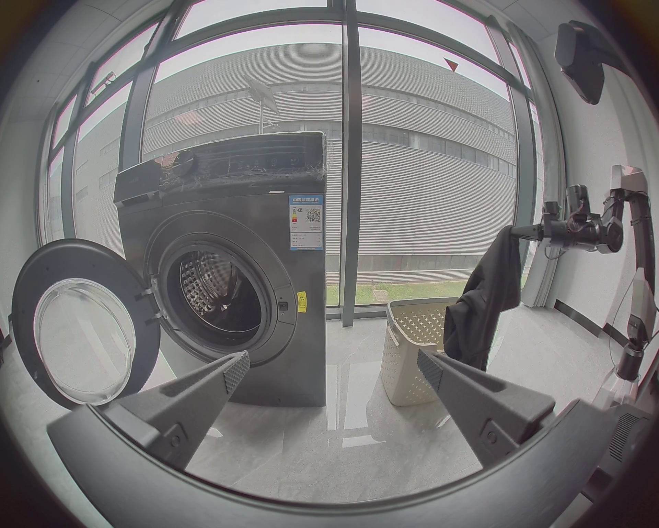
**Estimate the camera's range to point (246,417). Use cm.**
48.8

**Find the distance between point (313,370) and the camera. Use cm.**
47.7

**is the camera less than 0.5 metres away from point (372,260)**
no

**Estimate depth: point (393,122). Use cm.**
80.9

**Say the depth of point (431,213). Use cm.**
100.3

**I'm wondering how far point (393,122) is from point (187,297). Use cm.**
125.9

